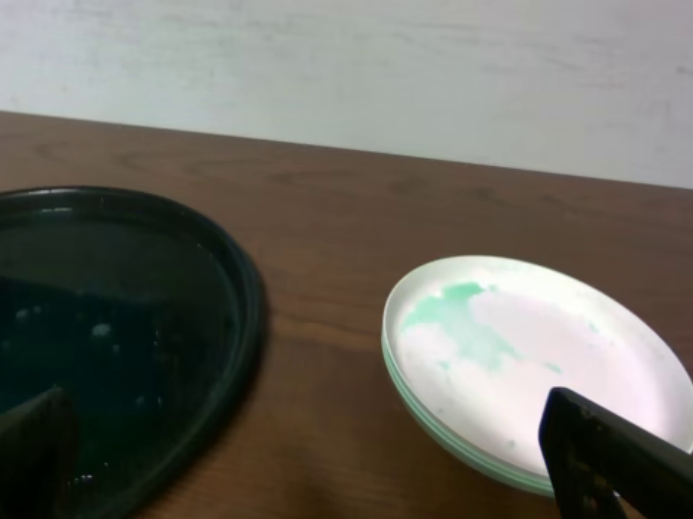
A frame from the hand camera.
forward gap from the jaw tips along the approach axis to the top plate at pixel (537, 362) (m) = 0.186
lateral gap from the fingertips to the top plate (m; positive means right) = 0.158
the tray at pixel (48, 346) left-right offset from the fingertips (m; count right as positive) = -0.172
estimated depth of the tray (m) = 0.313
